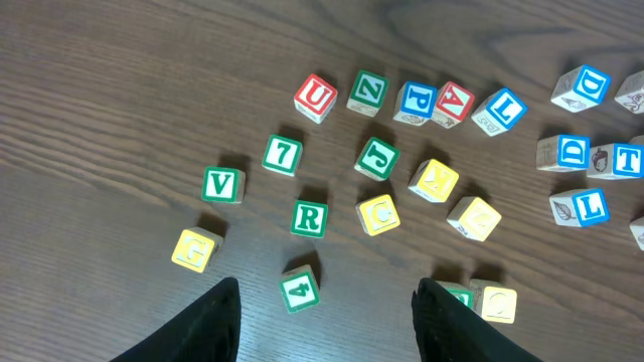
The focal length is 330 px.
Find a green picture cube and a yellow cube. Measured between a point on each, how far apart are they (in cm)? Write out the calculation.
Green picture cube: at (378, 156), depth ≈ 29.5 cm
Yellow cube: at (376, 210), depth ≈ 29.1 cm
Offset in the image plane ≈ 4.9 cm
Depth offset = 29.5 − 29.1 = 0.4 cm
Distance = √(offset in the image plane² + depth offset²) = √(4.9² + 0.4²) = 4.9 cm
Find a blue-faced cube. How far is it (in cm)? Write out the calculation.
Location: (497, 115)
Edge pixels: (486, 100), (513, 126)
Size in the image = √((513 − 486)² + (126 − 100)²) = 37 px
Real size ≈ 3.4 cm
Distance from the camera = focal length × real size ÷ size in the image = 330 × 3.4 ÷ 37 = 30.3 cm
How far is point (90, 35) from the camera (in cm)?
32.5
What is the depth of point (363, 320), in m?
0.314
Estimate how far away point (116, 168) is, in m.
0.317
